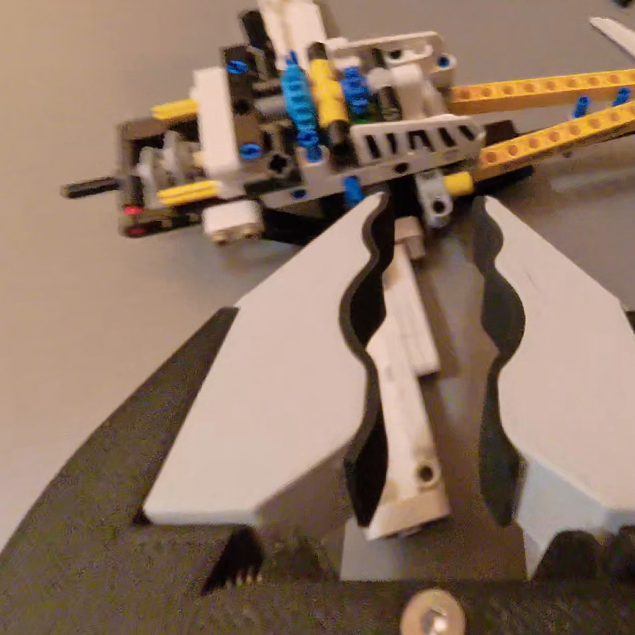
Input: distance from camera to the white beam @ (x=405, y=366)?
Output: Roughly 17.0 cm.
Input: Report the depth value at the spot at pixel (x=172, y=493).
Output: Roughly 7.4 cm.
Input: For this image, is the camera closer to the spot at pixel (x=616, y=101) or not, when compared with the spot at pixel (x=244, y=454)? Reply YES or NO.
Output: NO.
